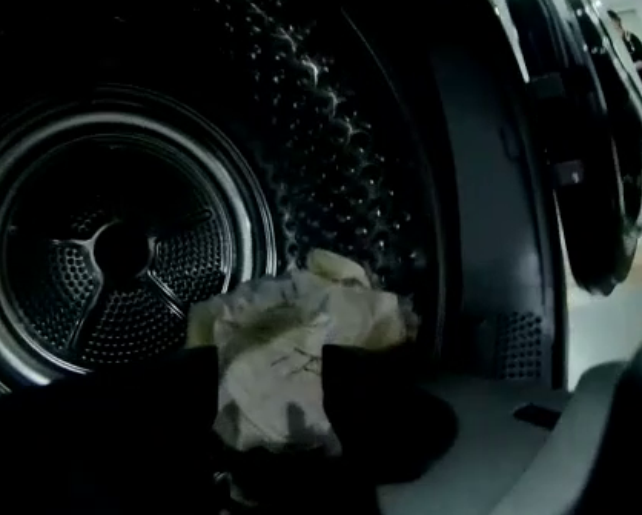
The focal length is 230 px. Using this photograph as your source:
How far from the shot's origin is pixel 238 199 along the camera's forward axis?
428 millimetres

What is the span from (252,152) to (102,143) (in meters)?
0.28

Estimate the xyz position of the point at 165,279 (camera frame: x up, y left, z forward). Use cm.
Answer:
(-4.2, 26.3, 33.8)

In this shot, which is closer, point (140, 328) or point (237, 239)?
point (140, 328)

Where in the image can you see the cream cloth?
(289, 346)

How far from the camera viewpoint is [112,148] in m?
0.26

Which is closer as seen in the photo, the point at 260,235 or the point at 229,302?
the point at 229,302

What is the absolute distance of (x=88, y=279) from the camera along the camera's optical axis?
0.795 ft

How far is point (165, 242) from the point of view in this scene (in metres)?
0.34

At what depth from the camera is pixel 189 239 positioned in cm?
37.4

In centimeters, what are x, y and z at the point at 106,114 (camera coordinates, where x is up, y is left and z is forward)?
(23.2, 33.5, 23.0)

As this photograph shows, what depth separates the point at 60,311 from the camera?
0.21 meters

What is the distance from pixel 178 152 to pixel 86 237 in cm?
22.0

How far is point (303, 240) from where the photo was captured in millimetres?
447

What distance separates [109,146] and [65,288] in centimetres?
24.7

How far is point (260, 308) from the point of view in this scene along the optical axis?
295mm

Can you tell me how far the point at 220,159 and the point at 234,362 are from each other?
36.1 cm

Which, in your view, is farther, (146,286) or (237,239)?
(237,239)
